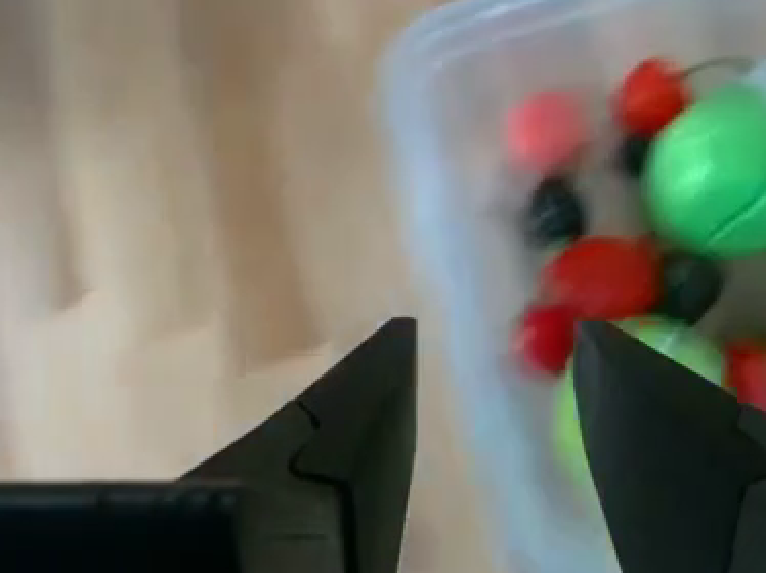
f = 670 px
I need the approach-axis distance from the fingertips to the dark berry located at (554,219). (Unit: mm) 120
What would it take, sideways and vertically, for the arm to point at the pink berry located at (545,121) (mm)? 23 to the right, 15 up
Given the gripper's current pointing direction, how far ahead of the fingertips is the pink berry located at (545,121) (mm)? 130
In the left-right direction, how far is the dark berry located at (554,219) from the fingers (mm)? 26 to the right
